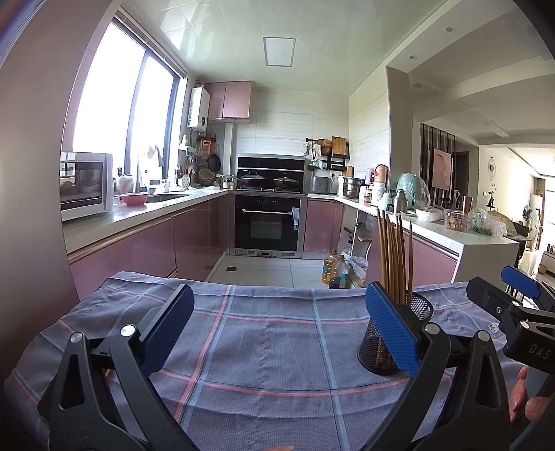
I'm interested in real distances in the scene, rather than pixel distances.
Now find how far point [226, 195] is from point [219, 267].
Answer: 2.7ft
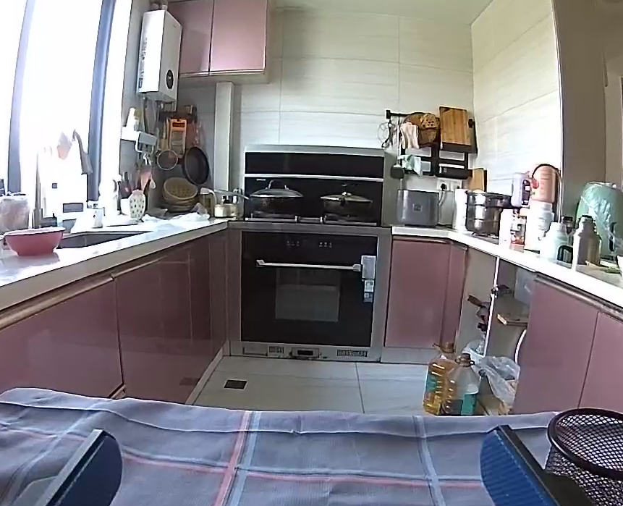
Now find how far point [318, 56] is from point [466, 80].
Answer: 3.4ft
